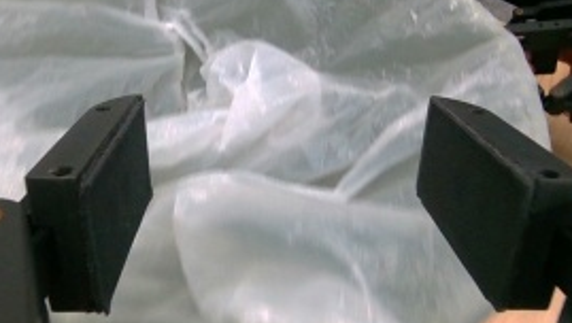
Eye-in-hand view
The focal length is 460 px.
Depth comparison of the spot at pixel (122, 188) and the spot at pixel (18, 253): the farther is the spot at pixel (122, 188).
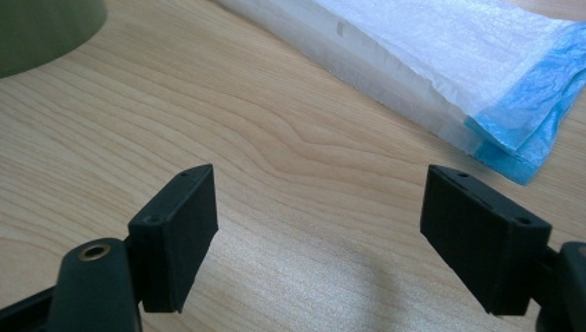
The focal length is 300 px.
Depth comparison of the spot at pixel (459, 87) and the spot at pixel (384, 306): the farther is the spot at pixel (459, 87).
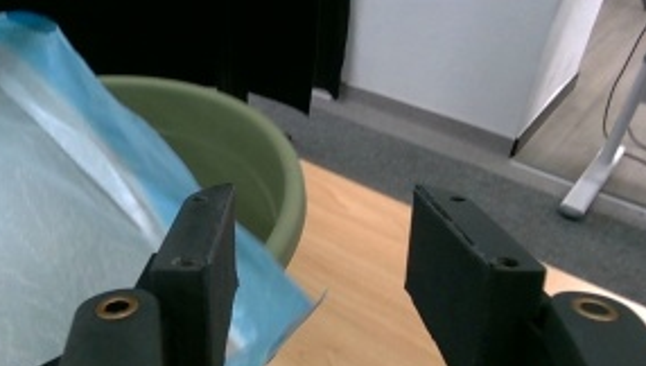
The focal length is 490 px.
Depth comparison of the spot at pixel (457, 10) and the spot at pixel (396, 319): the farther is the spot at pixel (457, 10).
